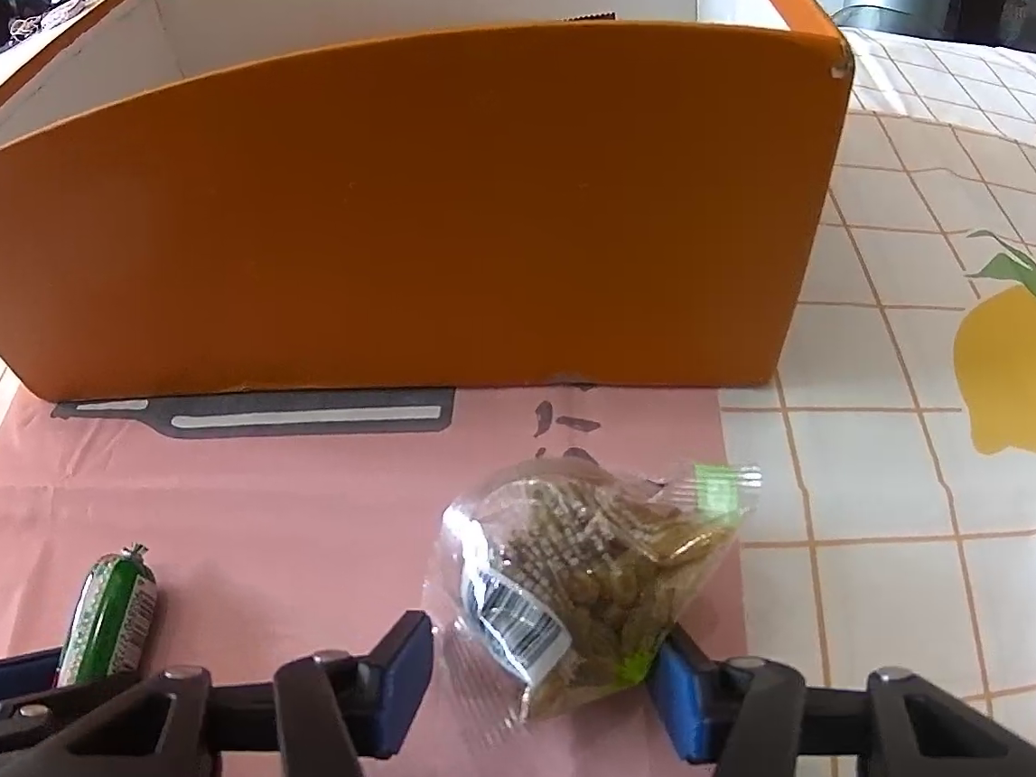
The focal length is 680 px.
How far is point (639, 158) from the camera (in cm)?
14.0
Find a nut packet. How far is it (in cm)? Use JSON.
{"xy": [568, 568], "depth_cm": 11.7}
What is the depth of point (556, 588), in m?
0.12
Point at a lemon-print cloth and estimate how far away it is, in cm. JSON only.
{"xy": [1010, 434], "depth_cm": 19.1}
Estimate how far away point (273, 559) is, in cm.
18.6
